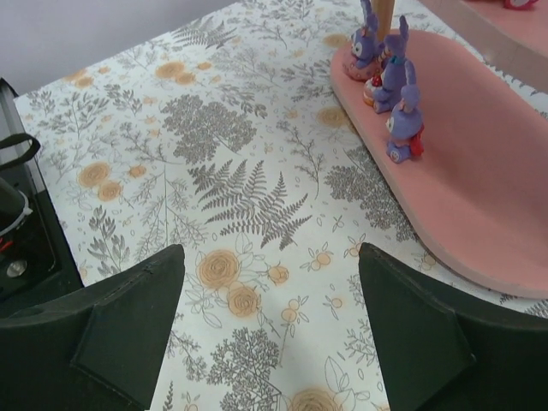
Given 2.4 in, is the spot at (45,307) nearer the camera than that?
no

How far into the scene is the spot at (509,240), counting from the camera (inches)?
roughly 10.7 in

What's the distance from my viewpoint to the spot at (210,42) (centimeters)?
roughly 56.3 cm

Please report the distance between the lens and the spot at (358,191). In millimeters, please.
roughly 351 mm

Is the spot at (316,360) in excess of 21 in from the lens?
no

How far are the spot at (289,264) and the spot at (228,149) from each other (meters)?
roughly 0.172 m

